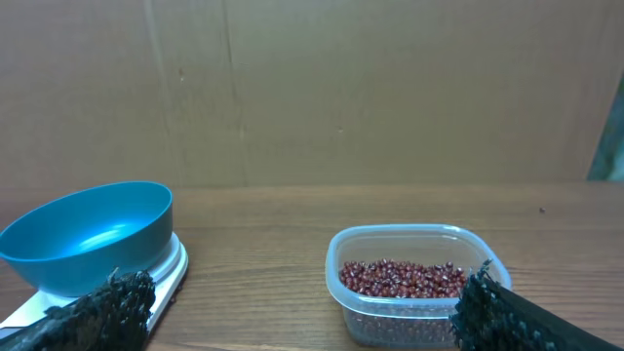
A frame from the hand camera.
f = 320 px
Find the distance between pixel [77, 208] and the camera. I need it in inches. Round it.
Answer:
16 in
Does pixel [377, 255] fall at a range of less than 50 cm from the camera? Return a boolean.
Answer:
true
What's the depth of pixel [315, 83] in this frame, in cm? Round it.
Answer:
57 cm
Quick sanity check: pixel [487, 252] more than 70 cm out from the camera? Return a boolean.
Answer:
false
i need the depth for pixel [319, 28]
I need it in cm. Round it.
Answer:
53 cm
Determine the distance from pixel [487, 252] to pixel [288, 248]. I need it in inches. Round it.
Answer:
10 in
